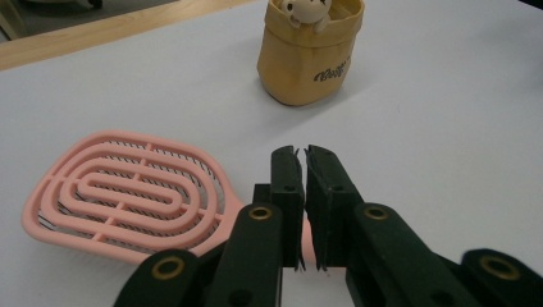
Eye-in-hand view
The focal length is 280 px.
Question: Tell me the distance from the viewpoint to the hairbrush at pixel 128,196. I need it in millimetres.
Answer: About 155 mm from the camera.

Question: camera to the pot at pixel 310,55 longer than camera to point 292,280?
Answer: yes

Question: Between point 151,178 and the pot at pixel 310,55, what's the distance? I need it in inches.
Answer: I'd say 5.7 in.

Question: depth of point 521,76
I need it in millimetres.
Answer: About 304 mm from the camera.

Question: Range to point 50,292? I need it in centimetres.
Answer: I'd estimate 15.4 cm.

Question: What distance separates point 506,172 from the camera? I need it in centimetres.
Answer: 22.2 cm, roughly.

